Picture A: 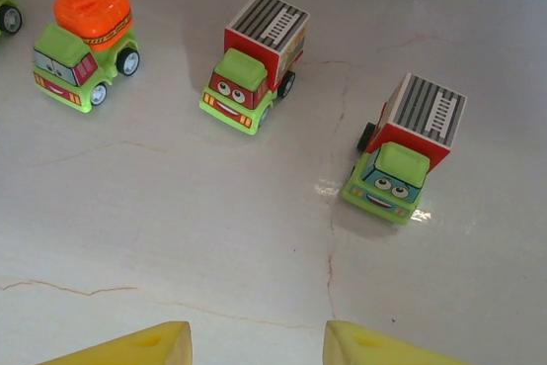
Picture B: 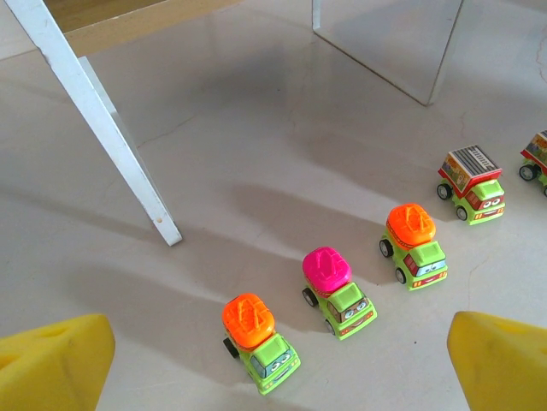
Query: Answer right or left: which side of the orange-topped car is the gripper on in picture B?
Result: left
